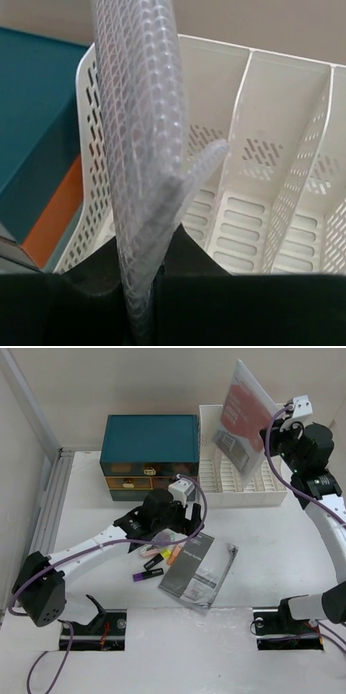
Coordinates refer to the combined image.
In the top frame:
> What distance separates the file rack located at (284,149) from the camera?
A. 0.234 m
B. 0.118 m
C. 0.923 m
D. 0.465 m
D.
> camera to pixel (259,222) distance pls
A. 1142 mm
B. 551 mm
B.
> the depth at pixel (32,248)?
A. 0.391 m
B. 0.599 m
A.
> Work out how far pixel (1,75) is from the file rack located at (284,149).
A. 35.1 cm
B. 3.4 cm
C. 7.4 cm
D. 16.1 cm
A.
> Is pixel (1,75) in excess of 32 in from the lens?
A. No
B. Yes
A.
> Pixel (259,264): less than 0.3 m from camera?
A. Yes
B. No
B.
